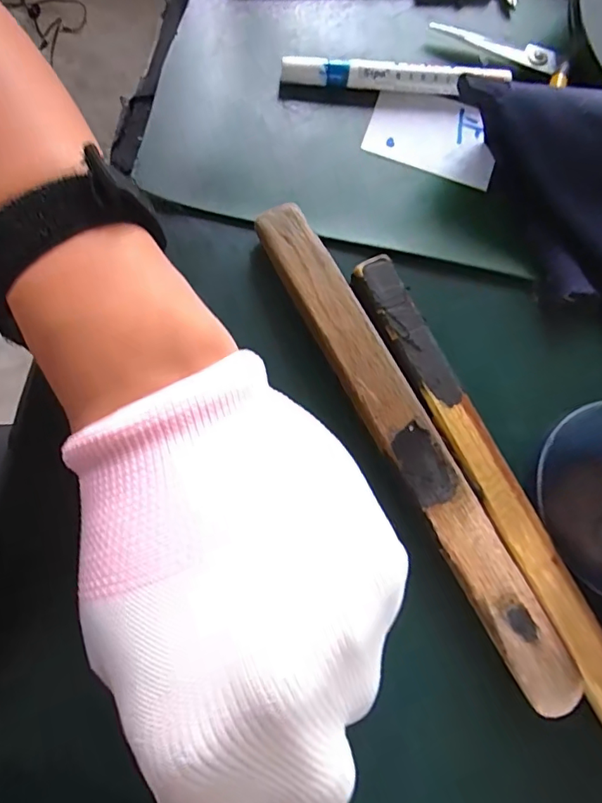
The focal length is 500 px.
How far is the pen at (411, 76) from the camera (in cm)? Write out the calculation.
Edges: (281, 66), (509, 82)
Physical span across the view: about 14.5 cm
Span in pixels = sqrt((509 - 281)^2 + (82 - 66)^2) = 229 px
Depth = focal length * physical span / span in pixels = 500 * 14.5 / 229 = 31.7 cm
